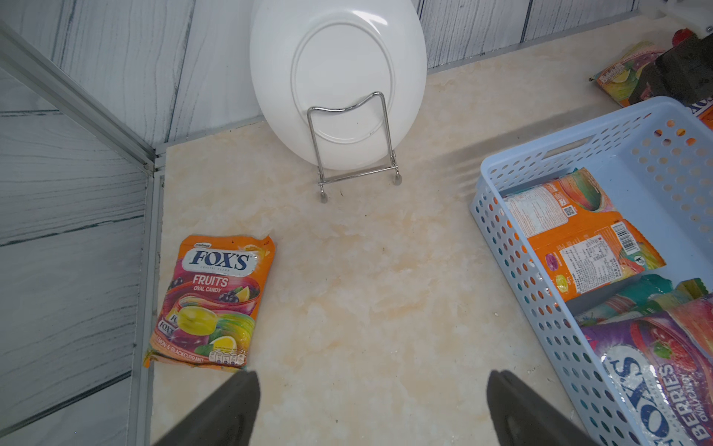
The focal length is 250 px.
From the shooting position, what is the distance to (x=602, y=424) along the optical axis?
0.225m

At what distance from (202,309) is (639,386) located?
444 millimetres

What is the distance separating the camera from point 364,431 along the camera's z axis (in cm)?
26.7

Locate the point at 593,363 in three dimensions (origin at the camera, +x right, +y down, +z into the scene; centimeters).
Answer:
(19.2, 9.9, 20.9)

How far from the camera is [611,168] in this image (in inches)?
13.95

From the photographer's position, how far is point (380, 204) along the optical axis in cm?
36.1

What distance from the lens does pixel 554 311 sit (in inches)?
9.48

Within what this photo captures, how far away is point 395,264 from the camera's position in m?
0.329

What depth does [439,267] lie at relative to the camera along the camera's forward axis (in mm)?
323

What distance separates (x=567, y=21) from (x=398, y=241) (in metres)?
0.503

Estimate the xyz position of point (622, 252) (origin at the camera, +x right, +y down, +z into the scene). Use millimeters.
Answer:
(296, 17, 285)

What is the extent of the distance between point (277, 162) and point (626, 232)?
47.2cm

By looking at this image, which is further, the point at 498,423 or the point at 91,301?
the point at 91,301

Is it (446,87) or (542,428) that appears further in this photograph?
(446,87)

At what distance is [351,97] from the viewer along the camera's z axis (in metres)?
0.275

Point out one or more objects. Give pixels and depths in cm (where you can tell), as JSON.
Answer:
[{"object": "wire rack", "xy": [358, 171]}, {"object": "teal bag", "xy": [632, 294], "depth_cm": 28.1}, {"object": "white plate", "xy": [338, 77], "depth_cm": 26.2}]

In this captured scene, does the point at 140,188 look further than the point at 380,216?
Yes

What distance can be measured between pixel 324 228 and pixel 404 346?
178mm
